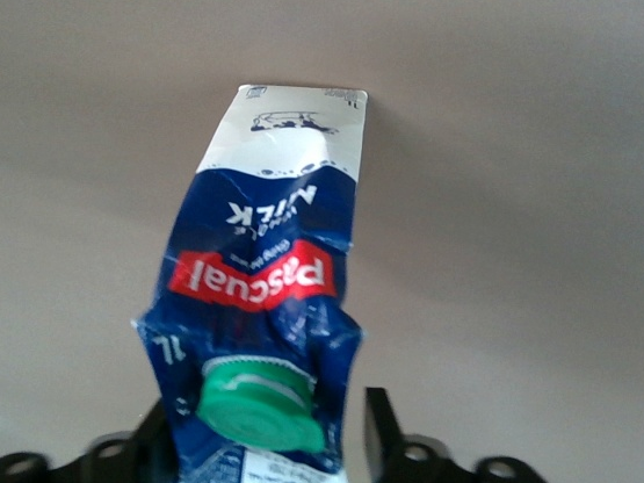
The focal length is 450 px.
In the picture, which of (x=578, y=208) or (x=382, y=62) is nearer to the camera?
(x=382, y=62)

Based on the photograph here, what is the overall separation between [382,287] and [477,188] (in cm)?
10.3

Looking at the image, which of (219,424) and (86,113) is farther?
(86,113)

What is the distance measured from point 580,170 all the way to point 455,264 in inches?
3.90

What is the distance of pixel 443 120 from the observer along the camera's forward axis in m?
0.264

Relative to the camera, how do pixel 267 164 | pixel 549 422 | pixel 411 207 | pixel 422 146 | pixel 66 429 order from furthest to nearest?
pixel 66 429, pixel 549 422, pixel 411 207, pixel 422 146, pixel 267 164

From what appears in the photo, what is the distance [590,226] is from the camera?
299 mm

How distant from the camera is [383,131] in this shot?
27.2 centimetres

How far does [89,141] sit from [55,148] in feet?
0.092

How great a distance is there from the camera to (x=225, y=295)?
13.0 cm

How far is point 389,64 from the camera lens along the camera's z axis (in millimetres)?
249

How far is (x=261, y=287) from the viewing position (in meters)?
0.135

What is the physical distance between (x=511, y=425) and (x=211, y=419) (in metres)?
0.403

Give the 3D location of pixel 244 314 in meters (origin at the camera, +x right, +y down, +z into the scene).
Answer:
(-0.022, 0.021, 0.128)

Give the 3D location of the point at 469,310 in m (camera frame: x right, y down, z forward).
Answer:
(0.115, 0.054, 0.352)

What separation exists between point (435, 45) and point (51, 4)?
0.212m

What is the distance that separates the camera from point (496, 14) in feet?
0.754

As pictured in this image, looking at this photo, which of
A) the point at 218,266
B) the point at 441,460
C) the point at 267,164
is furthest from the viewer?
the point at 267,164

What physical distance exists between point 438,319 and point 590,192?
143 millimetres

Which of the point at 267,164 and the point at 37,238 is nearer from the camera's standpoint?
the point at 267,164

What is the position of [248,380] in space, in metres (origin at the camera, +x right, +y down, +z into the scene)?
(-0.019, 0.035, 0.113)

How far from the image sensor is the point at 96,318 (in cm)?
39.9

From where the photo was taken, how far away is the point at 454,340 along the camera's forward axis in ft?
1.224
